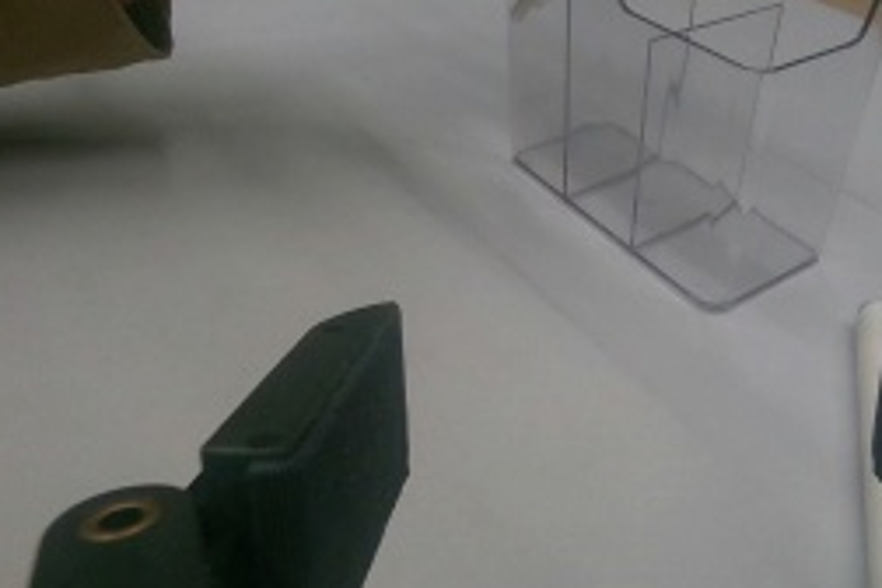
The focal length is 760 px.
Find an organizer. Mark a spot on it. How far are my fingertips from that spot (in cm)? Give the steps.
Where the fingertips would meet: at (619, 348), depth ~ 11.2 cm
Organizer: at (722, 26), depth ~ 24.1 cm
Forward = object depth - fingertip depth = 24.1 - 11.2 = 12.9 cm
Right of the fingertips ~ 4.3 cm
Down from the fingertips ~ -9.5 cm
Total distance = sqrt(forward**2 + right**2 + down**2) = sqrt(12.9**2 + 4.3**2 + (-9.5)**2) = 16.6 cm
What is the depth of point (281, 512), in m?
0.06
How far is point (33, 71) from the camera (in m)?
0.30
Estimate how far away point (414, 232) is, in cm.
28.8
